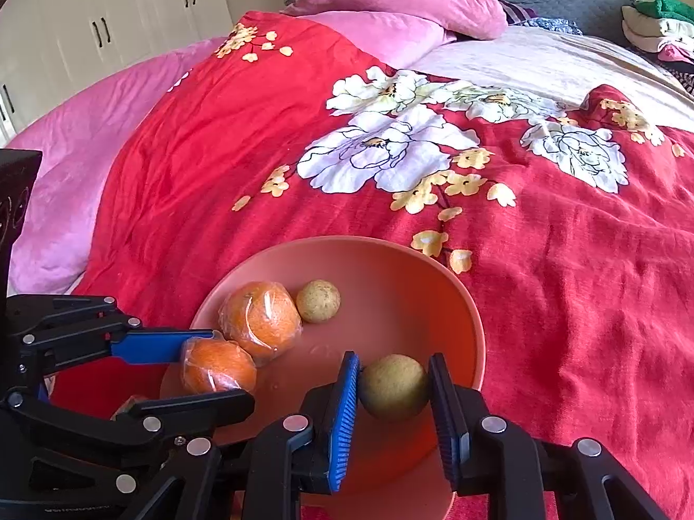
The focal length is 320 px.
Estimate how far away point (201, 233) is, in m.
0.220
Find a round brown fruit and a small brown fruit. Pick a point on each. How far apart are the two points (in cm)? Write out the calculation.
Round brown fruit: pixel (394, 387), depth ≈ 10.6 cm
Small brown fruit: pixel (318, 301), depth ≈ 16.2 cm
Gap in the image plane ≈ 4.7 cm
Depth gap = 16.2 - 10.6 = 5.6 cm
Distance = √(gap in the image plane² + depth gap²) = √(4.7² + 5.6²) = 7.3 cm
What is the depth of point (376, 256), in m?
0.169
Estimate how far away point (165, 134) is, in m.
0.255
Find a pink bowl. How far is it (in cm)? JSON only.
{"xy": [439, 295], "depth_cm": 14.7}
